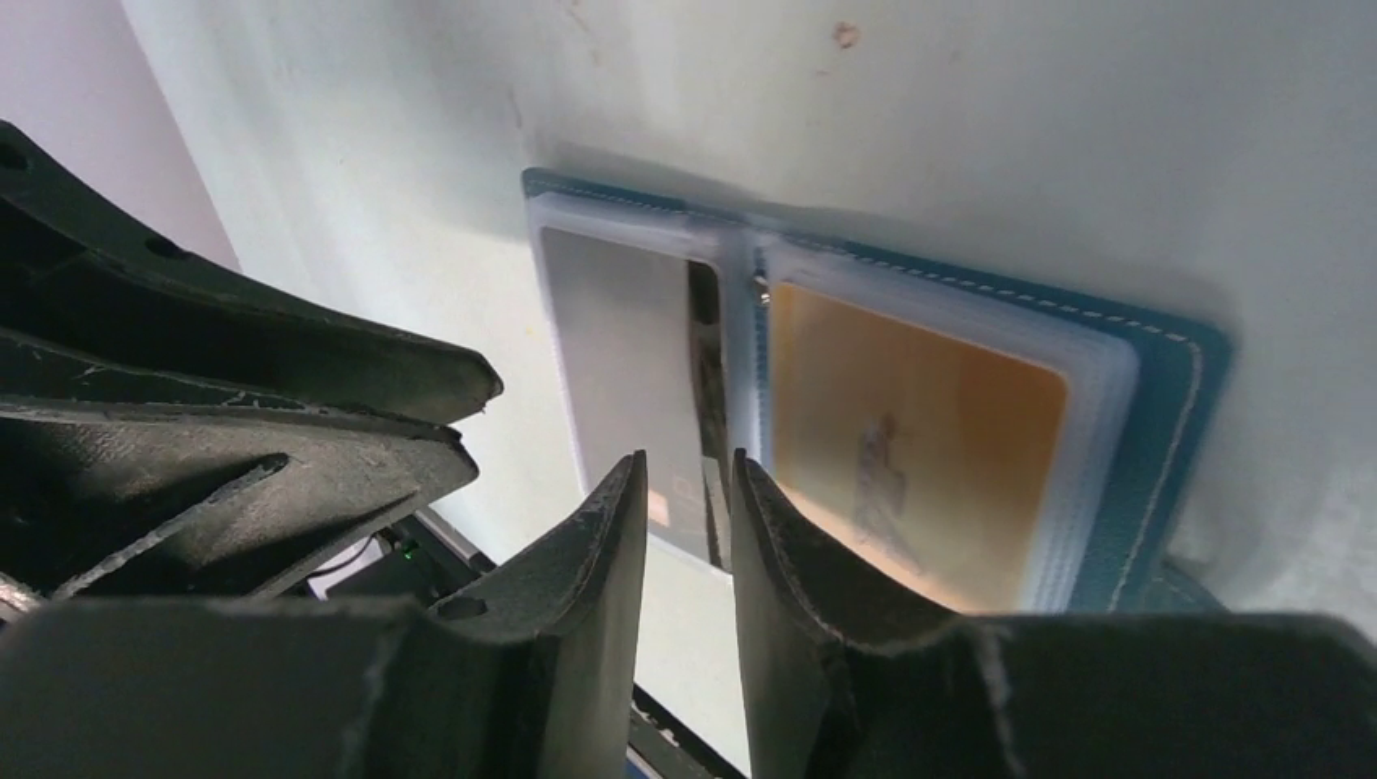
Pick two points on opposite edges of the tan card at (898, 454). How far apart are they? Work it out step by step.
Actual size ≈ 5.2 cm
Endpoints: (772, 413), (1039, 500)
Size in the image = sqrt((1039 - 772)^2 + (500 - 413)^2) = 281 px
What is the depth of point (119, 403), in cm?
12.3
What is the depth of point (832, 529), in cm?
14.3
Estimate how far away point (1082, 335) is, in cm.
9.7
